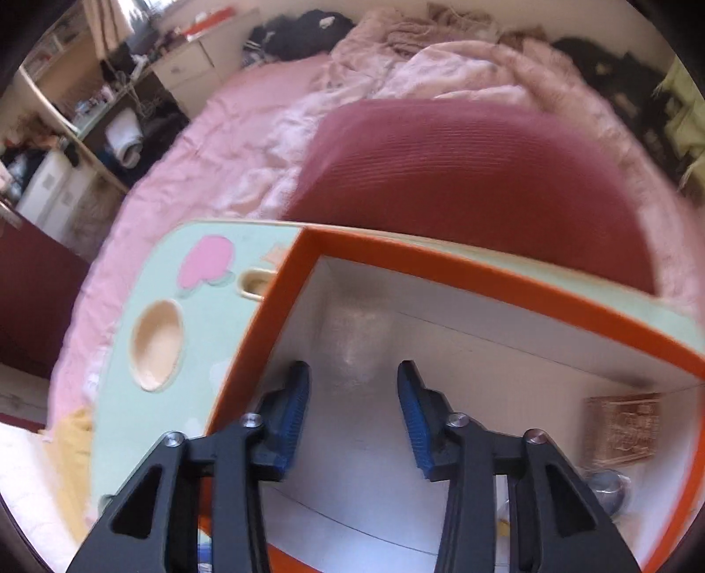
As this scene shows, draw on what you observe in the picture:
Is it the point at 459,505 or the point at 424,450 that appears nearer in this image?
the point at 459,505

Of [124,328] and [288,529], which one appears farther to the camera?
[124,328]

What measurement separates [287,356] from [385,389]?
0.163ft

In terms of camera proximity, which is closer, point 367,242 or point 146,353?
point 367,242

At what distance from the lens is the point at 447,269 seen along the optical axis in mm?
83

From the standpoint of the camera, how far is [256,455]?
0.212 ft

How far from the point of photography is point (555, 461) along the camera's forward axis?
0.161ft

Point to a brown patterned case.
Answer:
(625, 427)

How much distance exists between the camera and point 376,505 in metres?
0.100

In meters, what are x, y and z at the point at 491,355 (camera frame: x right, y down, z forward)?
(0.071, 0.028, 0.122)

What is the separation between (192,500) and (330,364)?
0.294 feet

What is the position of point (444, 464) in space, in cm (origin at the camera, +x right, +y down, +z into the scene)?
(2.6, 4.5, 6.1)

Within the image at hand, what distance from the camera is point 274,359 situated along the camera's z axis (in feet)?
0.324

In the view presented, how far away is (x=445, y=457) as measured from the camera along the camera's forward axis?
0.209 ft

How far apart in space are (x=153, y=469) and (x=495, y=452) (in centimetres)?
9.6

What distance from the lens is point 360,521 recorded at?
9.7 cm

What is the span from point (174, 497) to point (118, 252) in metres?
0.761

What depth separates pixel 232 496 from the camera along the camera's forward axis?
0.150 feet
